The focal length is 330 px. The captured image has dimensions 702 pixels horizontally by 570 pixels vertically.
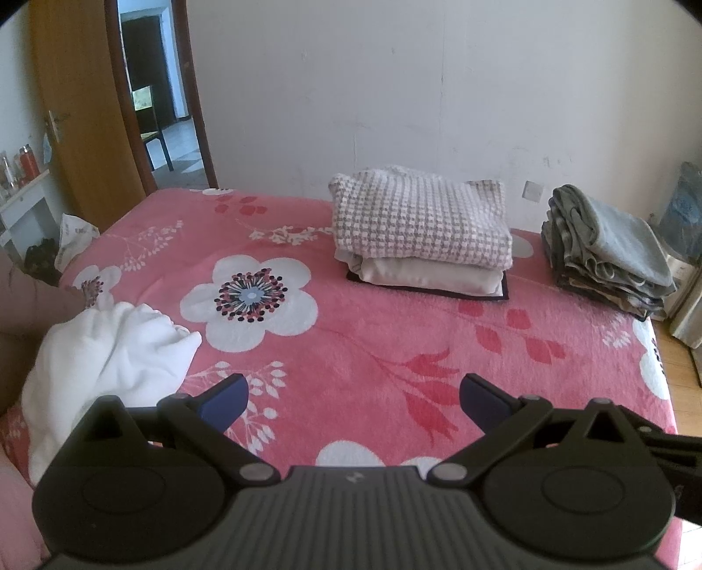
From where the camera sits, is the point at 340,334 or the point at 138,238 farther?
the point at 138,238

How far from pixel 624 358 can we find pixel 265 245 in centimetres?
73.0

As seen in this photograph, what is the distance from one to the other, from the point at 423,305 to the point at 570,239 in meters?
0.307

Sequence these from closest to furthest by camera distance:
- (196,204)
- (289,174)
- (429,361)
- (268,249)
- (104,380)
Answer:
(104,380) < (429,361) < (268,249) < (196,204) < (289,174)

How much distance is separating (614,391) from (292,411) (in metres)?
0.493

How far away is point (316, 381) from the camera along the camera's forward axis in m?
0.434

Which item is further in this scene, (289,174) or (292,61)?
(289,174)

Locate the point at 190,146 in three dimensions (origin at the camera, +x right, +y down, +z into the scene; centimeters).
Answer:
(-156.0, -147.0, 259.0)

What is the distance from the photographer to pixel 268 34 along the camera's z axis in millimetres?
1157

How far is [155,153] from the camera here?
2489 millimetres

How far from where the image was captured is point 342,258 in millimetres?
579

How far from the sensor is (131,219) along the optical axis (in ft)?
2.591

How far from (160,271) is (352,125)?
1.160 meters

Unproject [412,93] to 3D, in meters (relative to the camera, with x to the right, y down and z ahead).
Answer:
(0.250, -0.882, 1.176)

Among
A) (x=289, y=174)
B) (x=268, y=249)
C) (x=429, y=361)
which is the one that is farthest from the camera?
(x=289, y=174)

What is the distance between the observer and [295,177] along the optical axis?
5.583 feet

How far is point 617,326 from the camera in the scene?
0.465 meters

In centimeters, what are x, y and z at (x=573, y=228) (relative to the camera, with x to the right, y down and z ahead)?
(40.5, -13.3, 49.3)

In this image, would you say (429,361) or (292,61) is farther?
(292,61)

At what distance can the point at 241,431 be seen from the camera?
1.234 ft

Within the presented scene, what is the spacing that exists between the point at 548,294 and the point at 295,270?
47.9cm

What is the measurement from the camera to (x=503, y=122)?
1.104m

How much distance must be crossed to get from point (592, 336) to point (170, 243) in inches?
35.52
